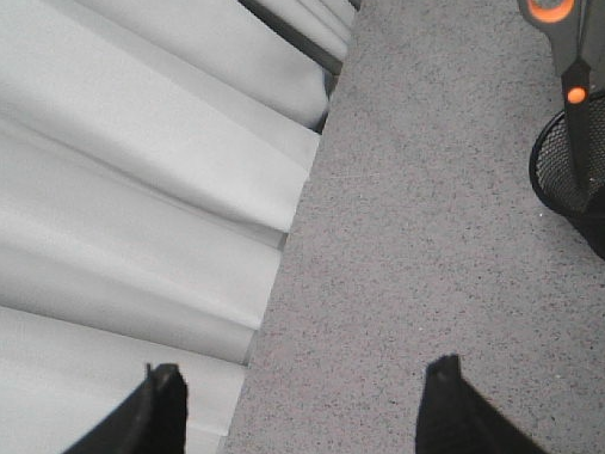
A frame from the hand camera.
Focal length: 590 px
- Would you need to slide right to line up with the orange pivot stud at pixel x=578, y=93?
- yes
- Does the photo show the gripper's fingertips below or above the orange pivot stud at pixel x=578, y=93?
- below
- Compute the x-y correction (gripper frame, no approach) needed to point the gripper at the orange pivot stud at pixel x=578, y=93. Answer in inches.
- 6.3in right, 1.2in up
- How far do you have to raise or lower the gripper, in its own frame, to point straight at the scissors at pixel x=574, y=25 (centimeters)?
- 6.8cm up
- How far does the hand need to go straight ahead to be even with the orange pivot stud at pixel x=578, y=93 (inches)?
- roughly 9.7in
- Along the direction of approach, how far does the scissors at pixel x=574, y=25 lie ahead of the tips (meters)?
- roughly 0.232m
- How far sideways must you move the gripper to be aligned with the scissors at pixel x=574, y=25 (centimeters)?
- 14.6cm right
